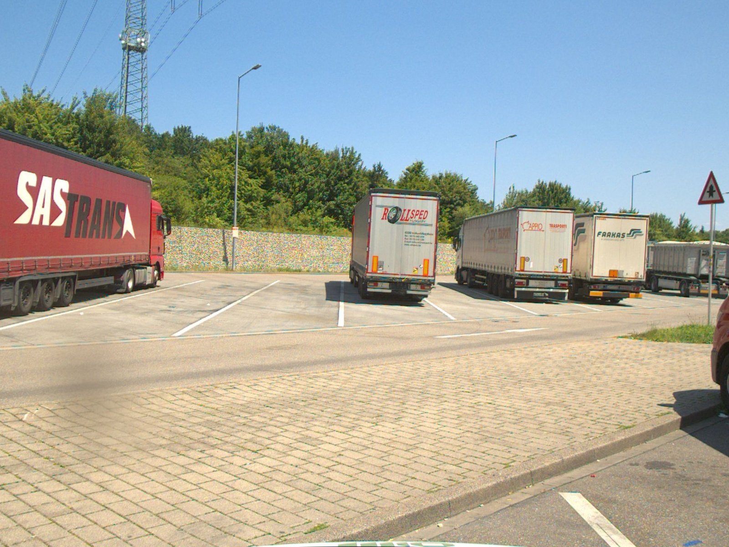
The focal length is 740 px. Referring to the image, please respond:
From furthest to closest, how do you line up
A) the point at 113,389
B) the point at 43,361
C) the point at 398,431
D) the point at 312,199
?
the point at 312,199, the point at 43,361, the point at 113,389, the point at 398,431

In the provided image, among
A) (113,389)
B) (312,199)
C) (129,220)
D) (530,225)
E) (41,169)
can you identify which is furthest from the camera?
(312,199)

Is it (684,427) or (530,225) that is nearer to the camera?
(684,427)

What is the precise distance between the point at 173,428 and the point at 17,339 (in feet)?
30.0

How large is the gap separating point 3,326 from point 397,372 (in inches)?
394

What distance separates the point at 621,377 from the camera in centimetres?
993

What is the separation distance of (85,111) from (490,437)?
4427 cm

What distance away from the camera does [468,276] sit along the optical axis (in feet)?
143

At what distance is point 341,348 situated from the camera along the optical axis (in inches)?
530

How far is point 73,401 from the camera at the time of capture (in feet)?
23.0

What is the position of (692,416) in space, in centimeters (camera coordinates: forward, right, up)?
(763, 338, -141)

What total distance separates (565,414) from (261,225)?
158 ft

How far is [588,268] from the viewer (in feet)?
110

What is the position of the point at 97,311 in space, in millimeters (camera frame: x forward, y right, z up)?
(19638, -7140, -971)

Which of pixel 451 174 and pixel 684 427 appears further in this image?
pixel 451 174

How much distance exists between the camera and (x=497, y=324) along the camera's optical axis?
20.4 m

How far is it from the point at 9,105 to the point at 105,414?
43.0m

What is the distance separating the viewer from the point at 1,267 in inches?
632

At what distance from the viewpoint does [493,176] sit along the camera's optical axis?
227 ft

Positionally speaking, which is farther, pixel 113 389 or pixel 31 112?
pixel 31 112

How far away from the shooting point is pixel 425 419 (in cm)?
695

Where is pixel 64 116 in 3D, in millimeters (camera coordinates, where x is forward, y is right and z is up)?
(43564, -17889, 8869)

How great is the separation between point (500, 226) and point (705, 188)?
61.2ft
